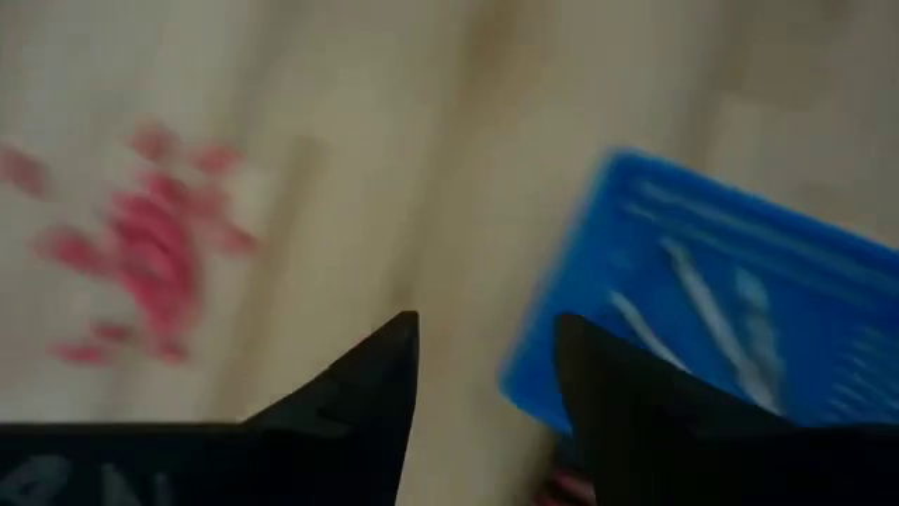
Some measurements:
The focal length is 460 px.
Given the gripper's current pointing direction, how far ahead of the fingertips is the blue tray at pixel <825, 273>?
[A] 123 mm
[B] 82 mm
B
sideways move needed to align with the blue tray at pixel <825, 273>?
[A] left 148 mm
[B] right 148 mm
B
